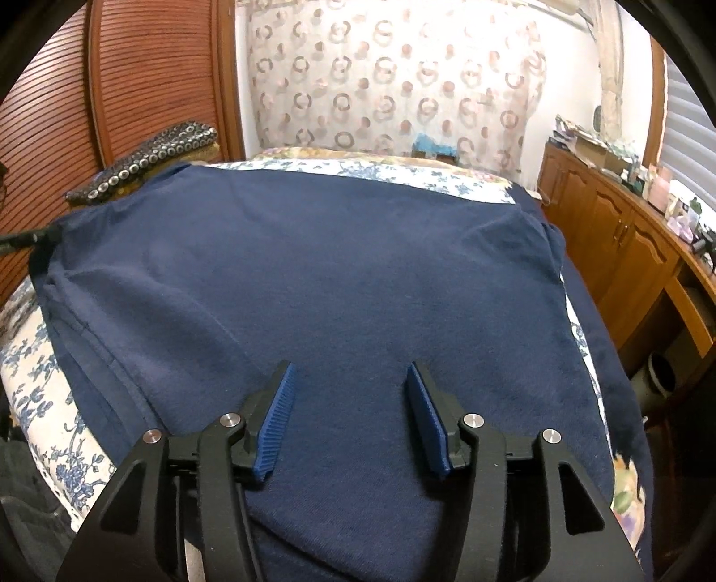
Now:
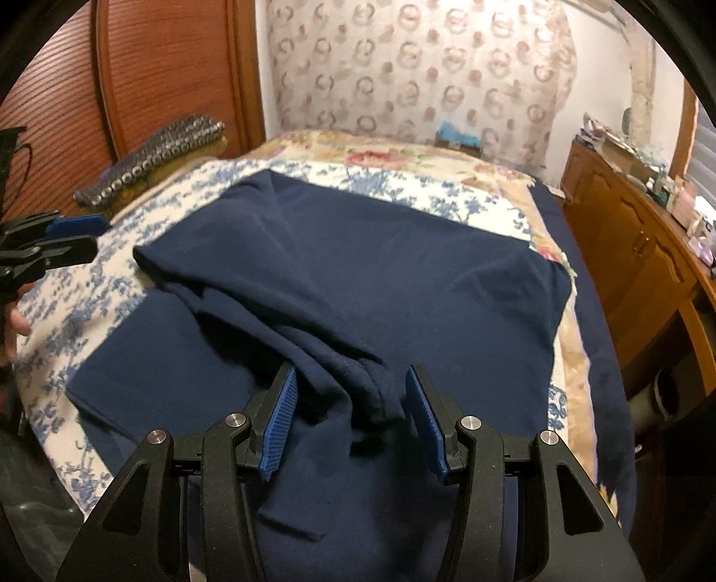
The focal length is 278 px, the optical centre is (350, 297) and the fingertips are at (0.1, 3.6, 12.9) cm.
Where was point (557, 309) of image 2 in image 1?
[557, 260]
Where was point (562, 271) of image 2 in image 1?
[556, 231]
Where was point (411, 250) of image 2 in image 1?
[415, 218]
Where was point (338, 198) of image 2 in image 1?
[338, 183]
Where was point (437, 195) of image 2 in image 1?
[428, 181]
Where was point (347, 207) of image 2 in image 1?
[348, 189]
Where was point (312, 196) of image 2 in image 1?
[311, 183]
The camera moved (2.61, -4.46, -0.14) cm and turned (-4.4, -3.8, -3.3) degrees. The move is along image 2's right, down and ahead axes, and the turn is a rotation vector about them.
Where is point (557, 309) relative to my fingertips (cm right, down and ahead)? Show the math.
Match in image 1: (557, 260)
Lens distortion: too large to triangulate
Estimated depth ~ 15.9 cm
Right of the camera ~ 14.9 cm
Down from the camera ~ 0.9 cm
From the fingertips = (right, down, depth) - fingertips = (14.9, 0.9, 15.9) - (0.1, 3.6, 12.9) = (14.8, -2.7, 3.0) cm
Between the fingers? no
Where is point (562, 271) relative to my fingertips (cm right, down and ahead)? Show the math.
Match in image 1: (556, 231)
Lens distortion: too large to triangulate
Estimated depth ~ 18.1 cm
Right of the camera ~ 17.7 cm
Down from the camera ~ -2.1 cm
From the fingertips = (right, down, depth) - fingertips = (17.7, -2.1, 18.1) - (0.1, 3.6, 12.9) = (17.6, -5.7, 5.2) cm
Between the fingers? no
